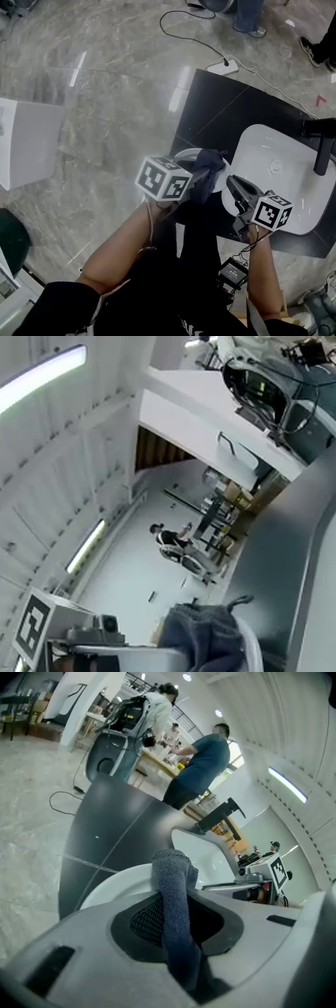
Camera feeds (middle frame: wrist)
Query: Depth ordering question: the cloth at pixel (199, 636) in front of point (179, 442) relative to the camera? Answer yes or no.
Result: yes
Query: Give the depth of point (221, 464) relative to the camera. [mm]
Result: about 3622 millimetres
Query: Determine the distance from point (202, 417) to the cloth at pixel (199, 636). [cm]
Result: about 304.9 centimetres
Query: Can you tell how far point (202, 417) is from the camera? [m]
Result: about 2.883 metres
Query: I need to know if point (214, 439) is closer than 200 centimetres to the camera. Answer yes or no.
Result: no
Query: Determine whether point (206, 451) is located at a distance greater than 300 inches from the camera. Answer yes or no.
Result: no
